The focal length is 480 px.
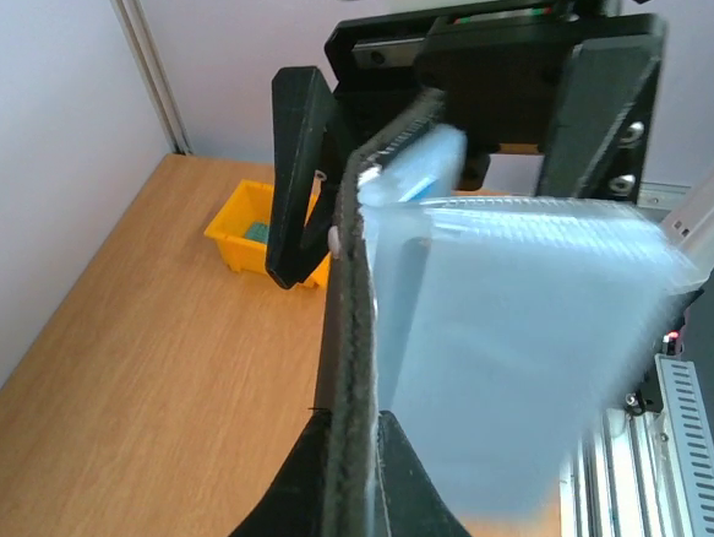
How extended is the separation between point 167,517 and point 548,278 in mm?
559

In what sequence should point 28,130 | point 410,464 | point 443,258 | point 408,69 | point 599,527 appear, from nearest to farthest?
point 410,464 → point 443,258 → point 408,69 → point 599,527 → point 28,130

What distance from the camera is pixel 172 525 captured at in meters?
0.51

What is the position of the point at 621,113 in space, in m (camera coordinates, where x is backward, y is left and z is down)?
(-0.123, -0.068, -0.040)

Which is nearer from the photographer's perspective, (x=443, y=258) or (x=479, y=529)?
(x=443, y=258)

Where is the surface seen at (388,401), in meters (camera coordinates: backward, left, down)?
(-0.110, -0.007, 0.030)

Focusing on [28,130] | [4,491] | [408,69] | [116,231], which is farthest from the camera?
[116,231]

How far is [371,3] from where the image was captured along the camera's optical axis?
0.66 m

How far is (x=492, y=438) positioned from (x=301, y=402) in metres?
0.51

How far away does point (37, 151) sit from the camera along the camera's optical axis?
0.62 m

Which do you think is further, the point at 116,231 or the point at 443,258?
the point at 116,231

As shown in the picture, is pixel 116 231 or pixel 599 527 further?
pixel 116 231

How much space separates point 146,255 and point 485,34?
2.323ft

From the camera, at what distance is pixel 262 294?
694mm

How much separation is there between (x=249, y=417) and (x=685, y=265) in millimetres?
504

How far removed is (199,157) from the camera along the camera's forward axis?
0.90 metres

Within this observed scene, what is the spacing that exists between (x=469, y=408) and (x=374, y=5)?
680mm

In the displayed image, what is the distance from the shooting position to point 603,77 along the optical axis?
0.13m

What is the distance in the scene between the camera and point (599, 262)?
0.09 m

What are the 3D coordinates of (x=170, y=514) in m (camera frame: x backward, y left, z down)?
(-0.518, 0.204, 0.269)

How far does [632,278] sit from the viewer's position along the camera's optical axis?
0.09m

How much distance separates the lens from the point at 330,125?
0.18 meters
